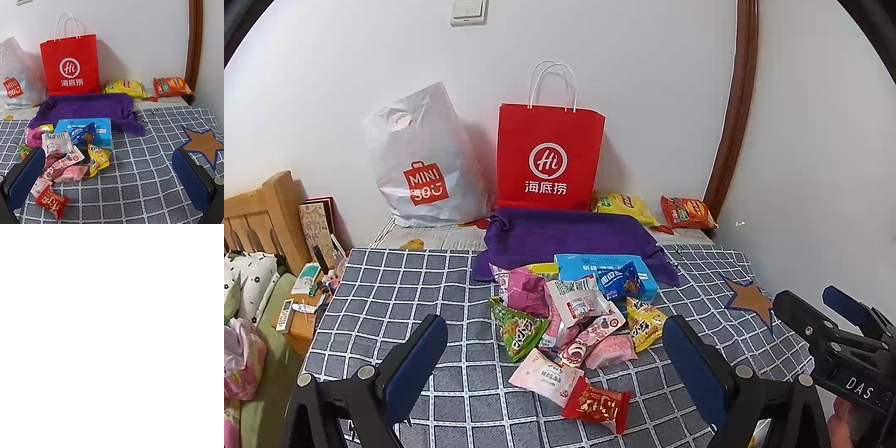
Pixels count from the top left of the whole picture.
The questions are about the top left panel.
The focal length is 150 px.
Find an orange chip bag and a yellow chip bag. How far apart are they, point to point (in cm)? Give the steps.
Orange chip bag: at (172, 86), depth ≈ 65.5 cm
Yellow chip bag: at (126, 88), depth ≈ 64.7 cm
Offset across the image ≈ 22.5 cm
Depth offset = 65.5 − 64.7 = 0.8 cm
Total distance = √(offset across the image² + depth offset²) = √(22.5² + 0.8²) = 22.5 cm
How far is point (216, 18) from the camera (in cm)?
41.3
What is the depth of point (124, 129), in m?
0.45
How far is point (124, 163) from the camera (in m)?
0.35
